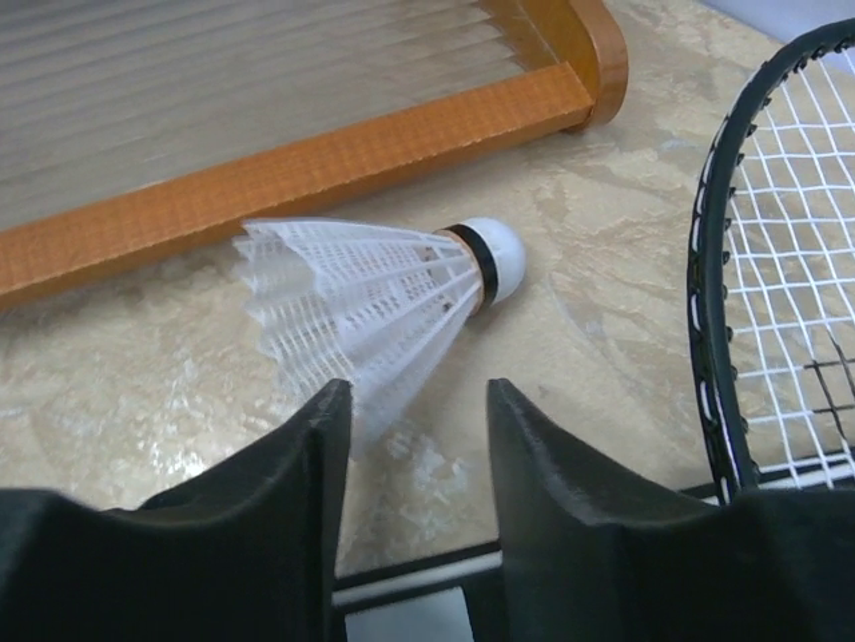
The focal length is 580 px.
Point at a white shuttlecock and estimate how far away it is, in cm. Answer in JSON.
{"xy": [369, 290], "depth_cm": 15.0}
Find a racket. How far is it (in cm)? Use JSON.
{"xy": [832, 277], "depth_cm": 19.3}
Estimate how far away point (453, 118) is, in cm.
18.9
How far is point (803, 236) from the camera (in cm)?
20.0
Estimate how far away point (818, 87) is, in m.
0.228
